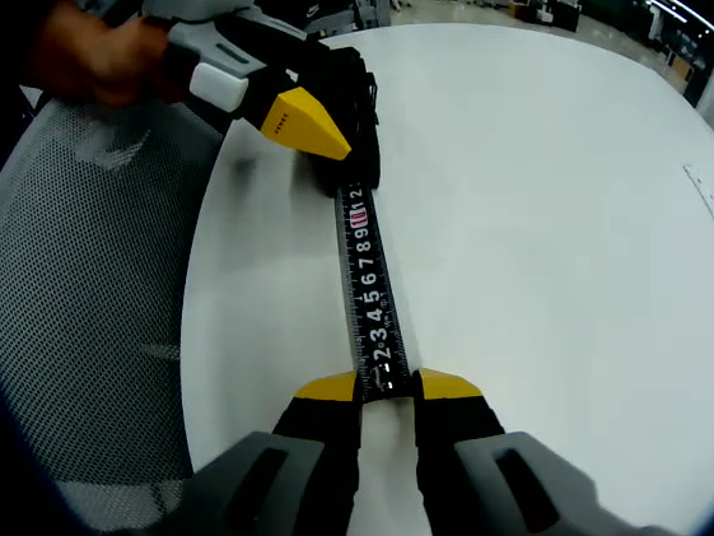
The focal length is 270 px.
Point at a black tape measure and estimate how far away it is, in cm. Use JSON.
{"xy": [383, 369], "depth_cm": 11.5}
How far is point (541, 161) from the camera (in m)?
0.190
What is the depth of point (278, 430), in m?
0.062
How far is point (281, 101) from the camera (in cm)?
11.0
